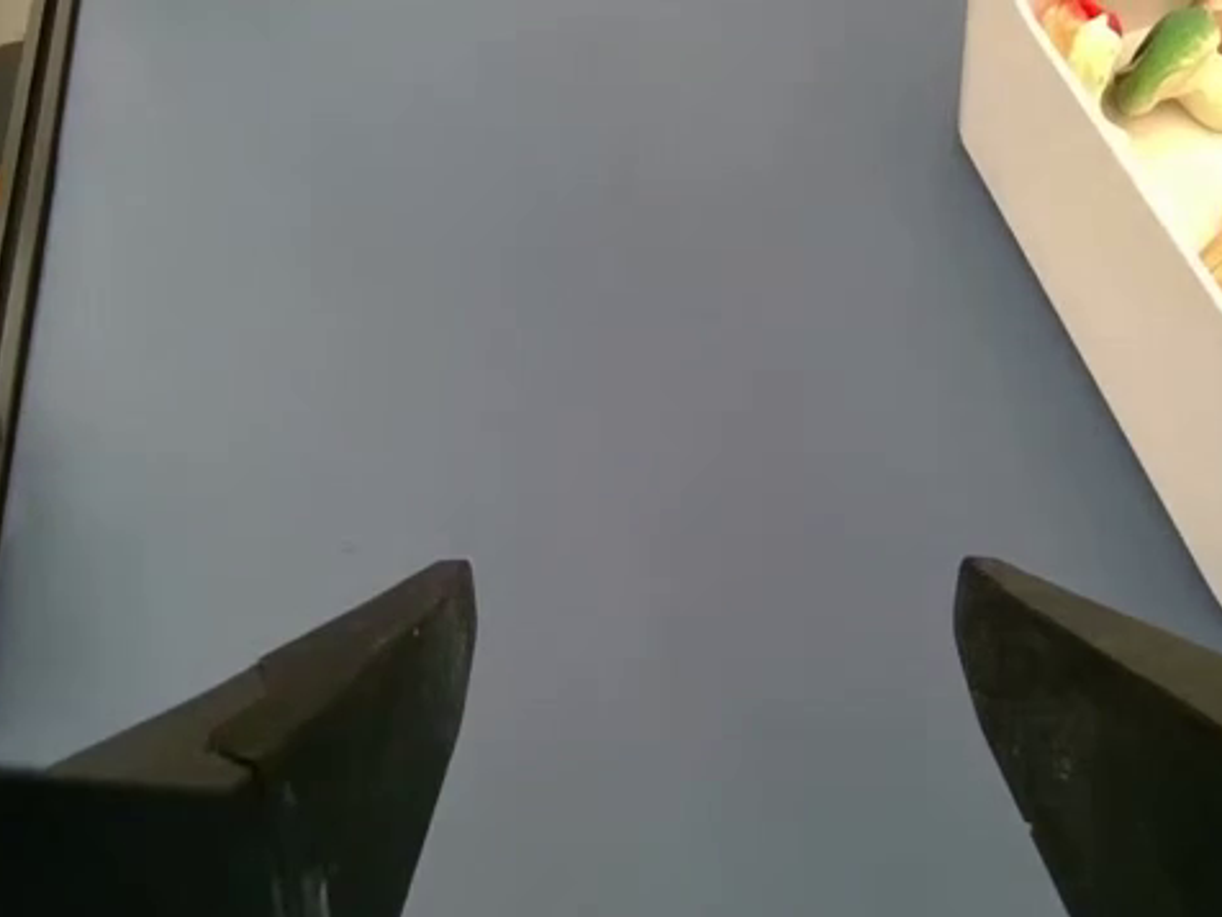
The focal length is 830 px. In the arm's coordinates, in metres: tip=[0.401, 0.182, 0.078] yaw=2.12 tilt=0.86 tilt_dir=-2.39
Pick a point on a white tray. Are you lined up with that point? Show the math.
White tray: pixel (1207, 386)
Where the gripper would land, going straight down: (772, 714)
Gap right in the picture ≈ 0.085 m
Gap up in the picture ≈ 0.047 m
Picture right, in the arm's axes = (cos(yaw), sin(yaw)) = (cos(2.12), sin(2.12)) = (-0.522, 0.853)
Picture up, in the arm's axes = (-sin(yaw), cos(yaw)) = (-0.853, -0.522)
Move = gap right · picture right + gap up · picture up = 0.085 · (-0.522, 0.853) + 0.047 · (-0.853, -0.522) = (-0.084, 0.048) m
Goal = tip + move = (0.401, 0.182) + (-0.084, 0.048) = (0.317, 0.230) m
Length of the move = √((-0.084)² + 0.048²) = 0.097 m
Lined up (within 0.02 m)? 0.097 ≥ 0.02, so no
